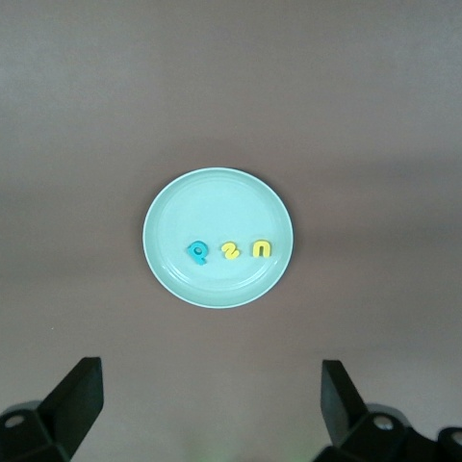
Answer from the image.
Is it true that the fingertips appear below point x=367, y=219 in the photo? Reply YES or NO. YES
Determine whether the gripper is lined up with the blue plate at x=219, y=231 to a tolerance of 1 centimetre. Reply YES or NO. NO
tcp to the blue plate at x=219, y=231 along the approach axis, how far 353 millimetres
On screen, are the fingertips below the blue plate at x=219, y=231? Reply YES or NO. YES
